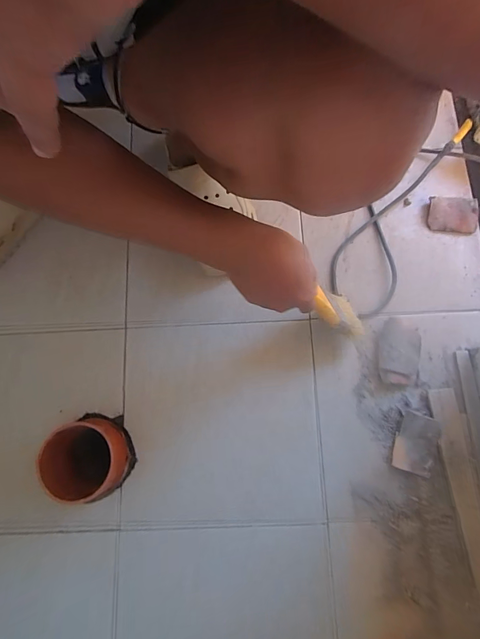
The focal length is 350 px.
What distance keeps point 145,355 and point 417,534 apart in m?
0.463

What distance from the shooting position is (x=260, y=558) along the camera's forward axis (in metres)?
0.479

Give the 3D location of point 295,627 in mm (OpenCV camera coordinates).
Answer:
(72, 399, 453)

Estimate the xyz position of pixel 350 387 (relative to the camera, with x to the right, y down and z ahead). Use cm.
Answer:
(16.9, 10.4, 53.4)

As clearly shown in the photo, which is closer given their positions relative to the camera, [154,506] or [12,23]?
[12,23]

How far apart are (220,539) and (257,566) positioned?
0.060 meters

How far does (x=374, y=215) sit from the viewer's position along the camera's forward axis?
0.592 meters

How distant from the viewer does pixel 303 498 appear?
498 mm

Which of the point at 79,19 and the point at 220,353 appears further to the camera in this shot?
the point at 220,353

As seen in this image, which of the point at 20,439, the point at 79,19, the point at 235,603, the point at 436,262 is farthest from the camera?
the point at 436,262

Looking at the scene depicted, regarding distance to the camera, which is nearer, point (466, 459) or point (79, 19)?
point (79, 19)

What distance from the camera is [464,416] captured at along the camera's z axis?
505 mm

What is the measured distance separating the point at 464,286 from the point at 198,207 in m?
0.473

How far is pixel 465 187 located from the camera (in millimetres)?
608

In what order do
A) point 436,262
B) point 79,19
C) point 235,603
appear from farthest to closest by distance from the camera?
point 436,262, point 235,603, point 79,19

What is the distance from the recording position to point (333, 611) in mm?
460

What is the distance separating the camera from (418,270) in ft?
1.903

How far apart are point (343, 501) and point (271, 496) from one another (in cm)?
10.2

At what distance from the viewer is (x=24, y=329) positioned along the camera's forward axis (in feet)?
1.869

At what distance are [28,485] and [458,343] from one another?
0.676 m

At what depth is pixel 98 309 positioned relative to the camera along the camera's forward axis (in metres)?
0.577

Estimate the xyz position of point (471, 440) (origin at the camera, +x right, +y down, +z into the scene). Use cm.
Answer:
(32.5, 17.0, 49.3)

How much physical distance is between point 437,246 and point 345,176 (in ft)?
1.486
